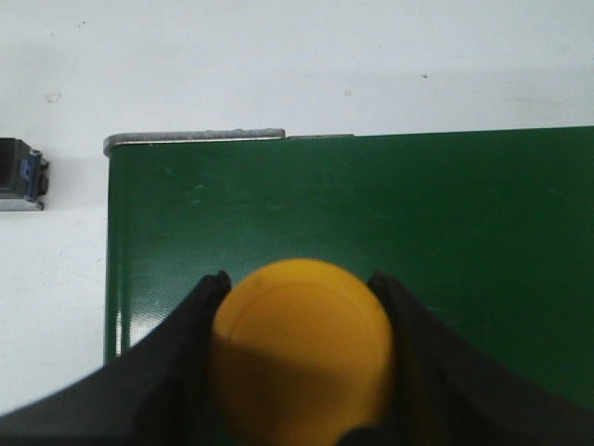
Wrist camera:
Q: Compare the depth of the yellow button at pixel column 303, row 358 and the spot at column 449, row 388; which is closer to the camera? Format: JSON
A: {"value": "spot at column 449, row 388"}
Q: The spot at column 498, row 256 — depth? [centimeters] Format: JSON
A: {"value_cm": 20.4}
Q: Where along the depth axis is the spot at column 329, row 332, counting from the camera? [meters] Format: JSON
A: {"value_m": 0.099}
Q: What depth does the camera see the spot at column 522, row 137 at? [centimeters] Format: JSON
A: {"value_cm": 22.2}
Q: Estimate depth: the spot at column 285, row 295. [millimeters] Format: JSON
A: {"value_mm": 101}
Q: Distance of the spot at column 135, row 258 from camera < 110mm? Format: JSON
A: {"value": false}
